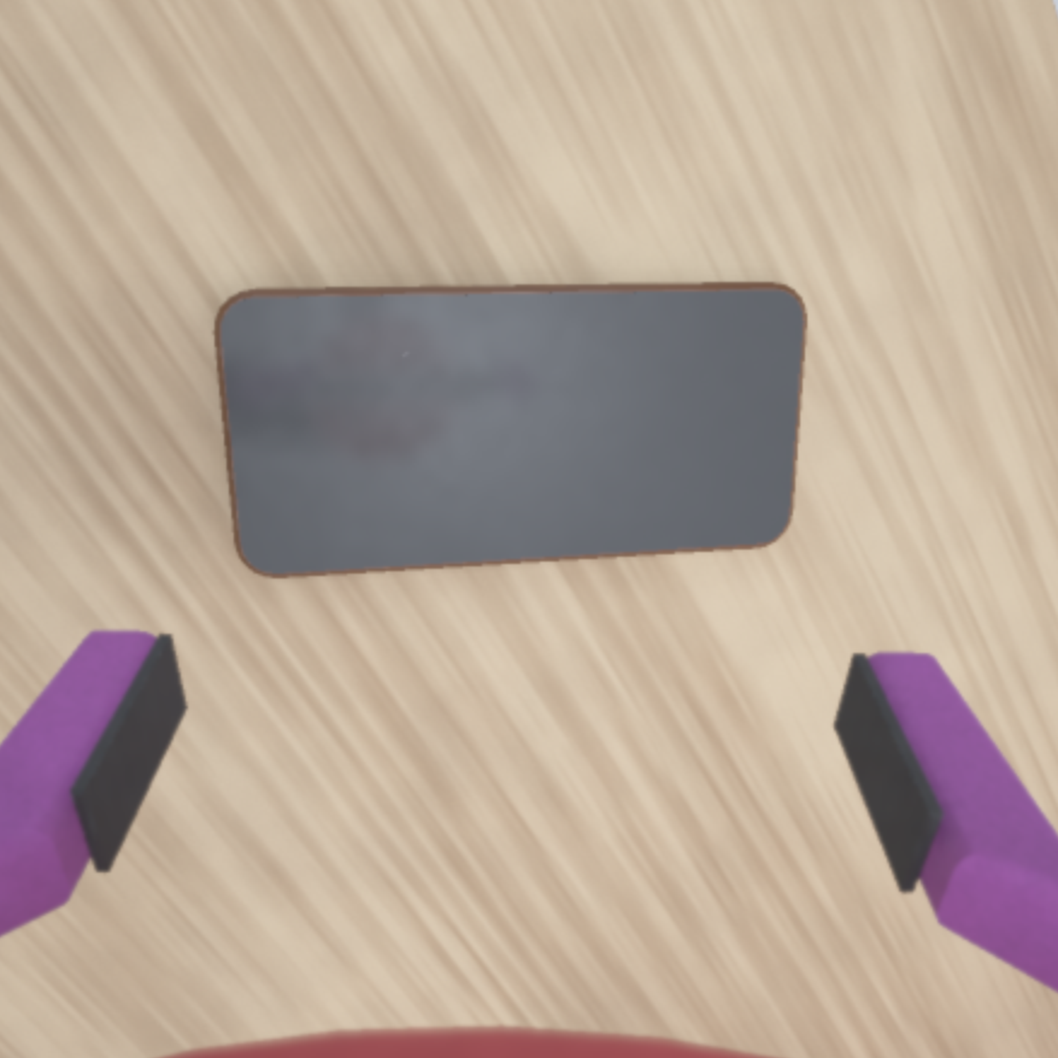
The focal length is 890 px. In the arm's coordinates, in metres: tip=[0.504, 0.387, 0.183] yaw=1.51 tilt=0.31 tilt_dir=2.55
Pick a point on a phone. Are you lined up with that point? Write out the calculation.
Phone: at (507, 422)
Going straight down, the gripper lands at: (432, 436)
Error right in the picture ~ 0.019 m
Error up in the picture ~ 0.004 m
Picture right, in the arm's axes = (cos(yaw), sin(yaw)) = (cos(1.51), sin(1.51)) = (0.061, 0.998)
Picture up, in the arm's axes = (-sin(yaw), cos(yaw)) = (-0.998, 0.061)
Move = error right * picture right + error up * picture up = 0.019 * (0.061, 0.998) + 0.004 * (-0.998, 0.061) = (-0.003, 0.019) m
Target = tip + move = (0.504, 0.387) + (-0.003, 0.019) = (0.501, 0.406) m
Distance to move = sqrt((-0.003)**2 + 0.019**2) = 0.019 m
Lined up (within 0.02 m)? 0.019 < 0.02, so yes
